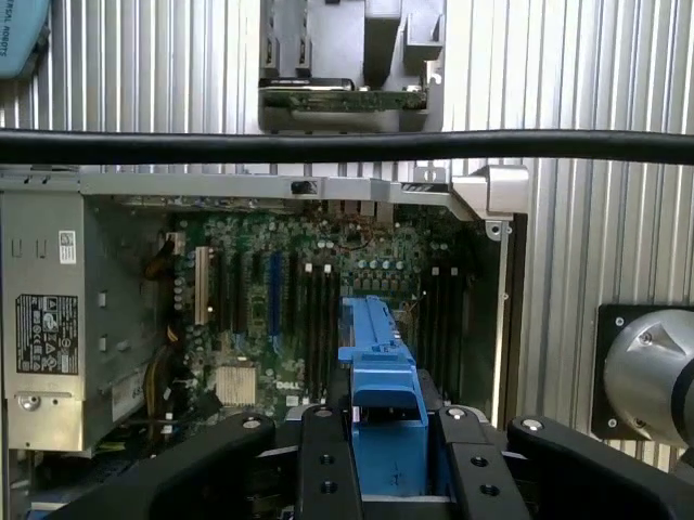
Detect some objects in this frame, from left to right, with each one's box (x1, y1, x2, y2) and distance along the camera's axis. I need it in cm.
- green computer motherboard: [174, 204, 480, 420], 48.3 cm
- black RAM slot: [232, 252, 247, 334], 47.9 cm
- black RAM slot: [284, 252, 299, 336], 47.7 cm
- black RAM slot: [303, 273, 316, 398], 47.7 cm
- black RAM slot: [311, 268, 324, 401], 47.9 cm
- black RAM slot: [317, 273, 330, 396], 48.2 cm
- black RAM slot: [322, 272, 337, 390], 47.9 cm
- black RAM slot: [326, 273, 340, 377], 47.7 cm
- black RAM slot: [414, 271, 430, 368], 47.7 cm
- black RAM slot: [422, 266, 436, 377], 47.6 cm
- black RAM slot: [427, 275, 440, 388], 47.6 cm
- black RAM slot: [436, 265, 452, 392], 47.6 cm
- black RAM slot: [449, 269, 466, 402], 47.2 cm
- silver metal cylinder: [604, 310, 694, 447], 44.0 cm

